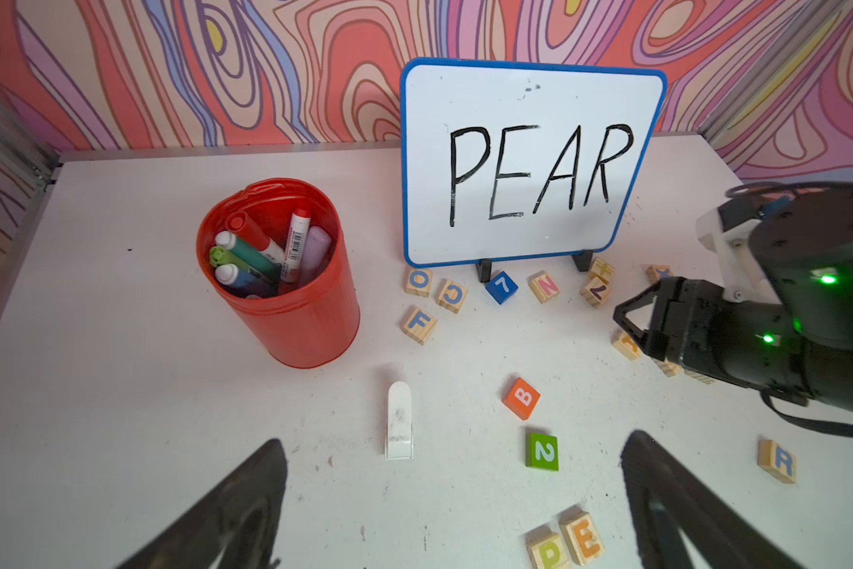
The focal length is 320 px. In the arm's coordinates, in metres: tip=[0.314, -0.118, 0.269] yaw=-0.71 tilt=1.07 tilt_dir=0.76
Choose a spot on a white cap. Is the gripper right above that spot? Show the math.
White cap: at (226, 271)
Where the gripper would land: (395, 491)
Offset right in the image ≈ -0.141 m
Offset up in the image ≈ 0.126 m
Image right, in the arm's axes = (cos(yaw), sin(yaw)) = (cos(-0.71), sin(-0.71)) = (0.758, -0.652)
Image up, in the arm's axes = (-sin(yaw), cos(yaw)) = (0.652, 0.758)
Move = offset right * image right + offset up * image up = -0.141 * (0.758, -0.652) + 0.126 * (0.652, 0.758) = (-0.025, 0.187) m
Target = tip + move = (0.314, -0.118) + (-0.025, 0.187) = (0.289, 0.069) m
Distance to move = sqrt((-0.025)^2 + 0.187^2) = 0.189 m
Lined up (within 0.02 m)? 0.189 >= 0.02, so no
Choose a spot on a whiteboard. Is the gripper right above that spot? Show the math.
Whiteboard: at (473, 215)
Where the gripper would land: (395, 491)
Offset right in the image ≈ 0.071 m
Offset up in the image ≈ 0.261 m
Image right, in the arm's axes = (cos(yaw), sin(yaw)) = (cos(-0.71), sin(-0.71)) = (0.758, -0.652)
Image up, in the arm's axes = (-sin(yaw), cos(yaw)) = (0.652, 0.758)
Move = offset right * image right + offset up * image up = 0.071 * (0.758, -0.652) + 0.261 * (0.652, 0.758) = (0.224, 0.152) m
Target = tip + move = (0.314, -0.118) + (0.224, 0.152) = (0.538, 0.034) m
Distance to move = sqrt(0.224^2 + 0.152^2) = 0.271 m
Lined up (within 0.02 m)? 0.271 >= 0.02, so no
